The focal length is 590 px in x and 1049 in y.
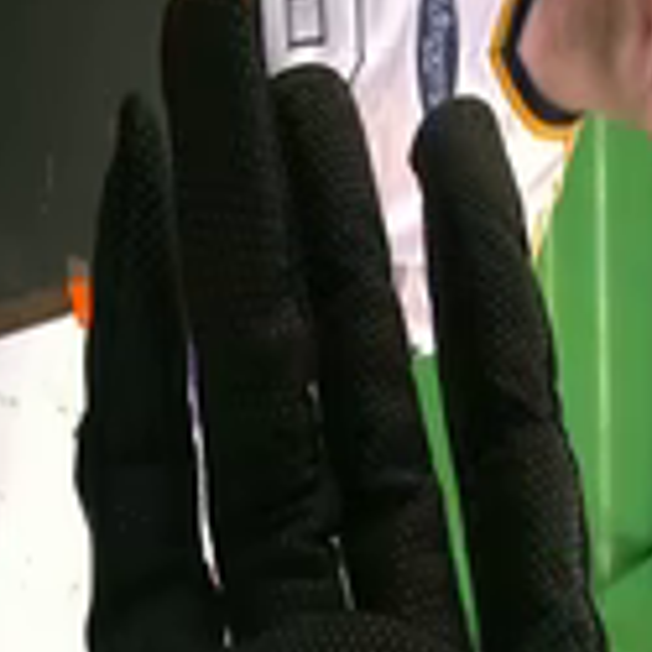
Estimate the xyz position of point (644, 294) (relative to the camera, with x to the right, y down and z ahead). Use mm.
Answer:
(677, -38, 1215)

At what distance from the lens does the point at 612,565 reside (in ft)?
4.07

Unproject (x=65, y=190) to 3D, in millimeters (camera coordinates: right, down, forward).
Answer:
(-110, -32, 257)

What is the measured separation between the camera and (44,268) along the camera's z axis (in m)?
0.24

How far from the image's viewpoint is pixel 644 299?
1.22 m

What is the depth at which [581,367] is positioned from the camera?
4.068 ft

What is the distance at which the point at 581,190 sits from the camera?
122.0 cm

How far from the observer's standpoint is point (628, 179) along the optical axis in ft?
3.96

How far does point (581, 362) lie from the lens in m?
1.24

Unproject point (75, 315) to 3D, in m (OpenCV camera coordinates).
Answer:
(-0.107, -0.002, 0.258)

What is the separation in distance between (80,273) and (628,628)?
4.277 feet

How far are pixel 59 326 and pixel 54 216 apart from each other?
0.083ft

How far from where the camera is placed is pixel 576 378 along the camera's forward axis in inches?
48.91

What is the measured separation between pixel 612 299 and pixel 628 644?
430 millimetres

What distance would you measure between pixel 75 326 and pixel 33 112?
0.05 meters

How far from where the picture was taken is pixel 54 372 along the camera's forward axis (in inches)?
9.54
